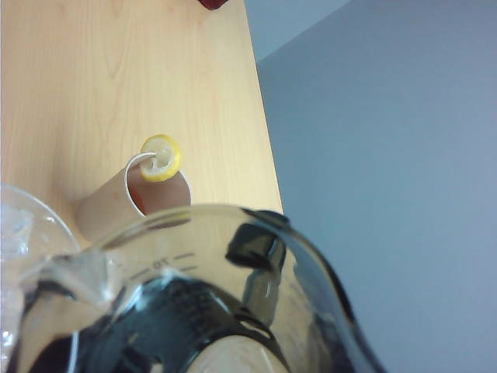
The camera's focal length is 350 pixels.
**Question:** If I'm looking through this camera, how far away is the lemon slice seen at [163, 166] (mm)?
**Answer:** I'd say 328 millimeters.

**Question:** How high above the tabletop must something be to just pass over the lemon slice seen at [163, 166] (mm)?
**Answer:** It reaches 105 millimeters.

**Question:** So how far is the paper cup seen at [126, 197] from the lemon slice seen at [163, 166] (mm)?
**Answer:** The distance is about 52 millimeters.

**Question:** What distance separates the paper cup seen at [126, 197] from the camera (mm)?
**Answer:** The paper cup seen at [126, 197] sits about 289 millimeters away.

